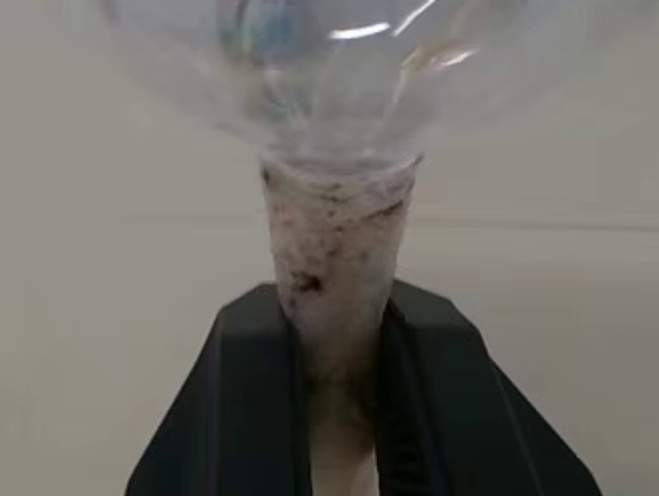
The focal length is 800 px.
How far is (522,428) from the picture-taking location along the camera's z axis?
0.071 metres

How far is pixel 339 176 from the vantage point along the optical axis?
0.070 meters

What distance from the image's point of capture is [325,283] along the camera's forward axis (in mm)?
78

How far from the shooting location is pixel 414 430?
72 mm

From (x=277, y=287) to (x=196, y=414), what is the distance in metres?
0.018

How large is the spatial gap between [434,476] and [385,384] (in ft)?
0.056

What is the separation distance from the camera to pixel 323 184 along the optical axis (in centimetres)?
7.1

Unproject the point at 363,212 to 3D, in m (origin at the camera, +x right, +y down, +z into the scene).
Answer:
(0.003, -0.003, 0.074)

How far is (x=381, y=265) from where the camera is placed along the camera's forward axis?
7.9 cm

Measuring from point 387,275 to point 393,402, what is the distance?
0.012m

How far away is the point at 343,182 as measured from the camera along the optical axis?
0.071m

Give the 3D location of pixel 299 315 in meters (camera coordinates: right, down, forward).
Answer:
(-0.003, 0.007, 0.081)

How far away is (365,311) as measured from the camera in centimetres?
8.1
